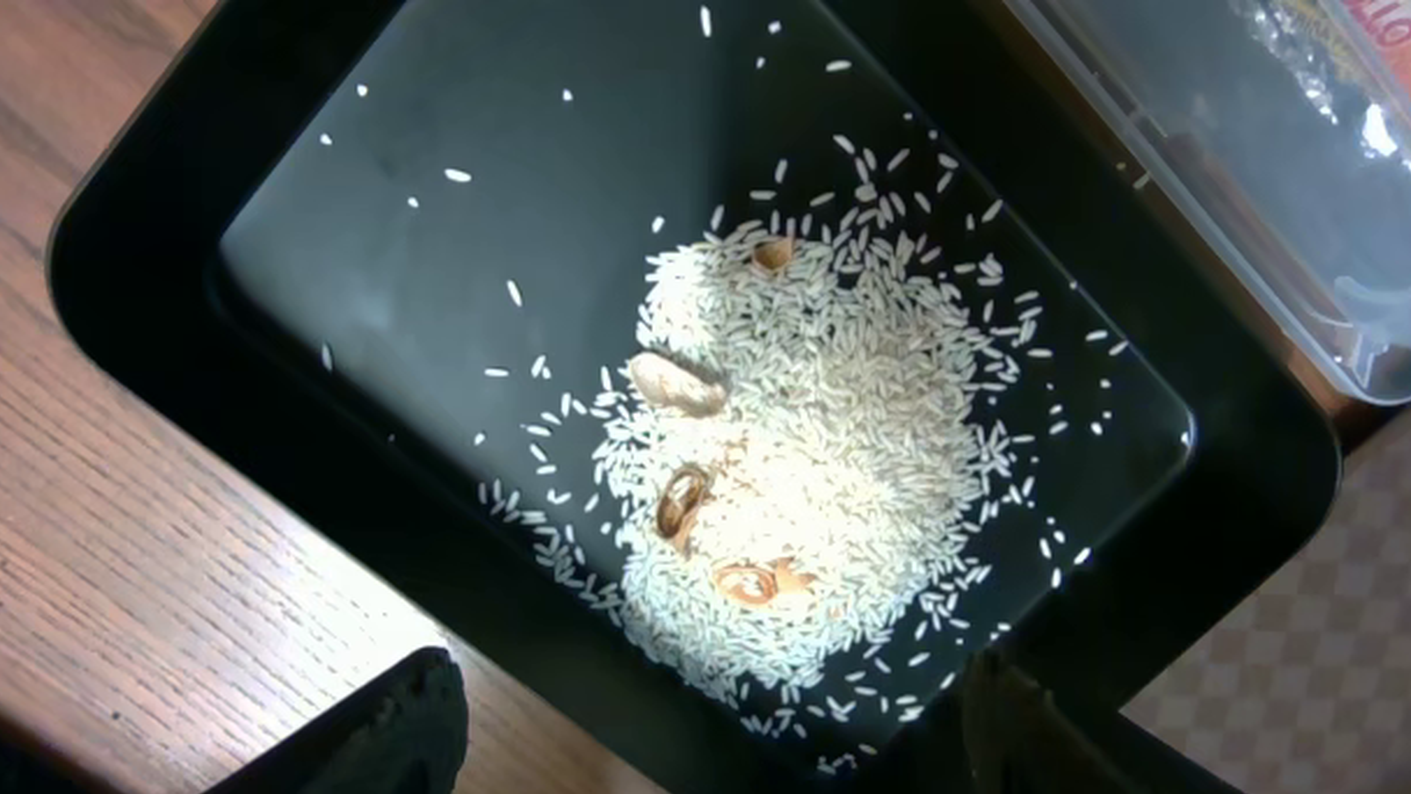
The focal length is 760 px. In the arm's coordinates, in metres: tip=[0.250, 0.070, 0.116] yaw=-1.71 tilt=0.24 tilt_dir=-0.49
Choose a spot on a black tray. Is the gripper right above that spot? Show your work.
Black tray: at (205, 326)
Spot straight below the gripper: (669, 440)
Offset right in the picture ≈ -0.123 m
Offset up in the picture ≈ 0.032 m
Picture right, in the arm's axes = (cos(yaw), sin(yaw)) = (cos(-1.71), sin(-1.71)) = (-0.139, -0.990)
Picture up, in the arm's axes = (-sin(yaw), cos(yaw)) = (0.990, -0.139)
Move = offset right × picture right + offset up × picture up = -0.123 × (-0.139, -0.990) + 0.032 × (0.990, -0.139) = (0.049, 0.117) m
Target = tip + move = (0.250, 0.070) + (0.049, 0.117) = (0.299, 0.187) m
Distance to move = √(0.049² + 0.117²) = 0.127 m
Lined up (within 0.02 m)? 0.127 ≥ 0.02, so no
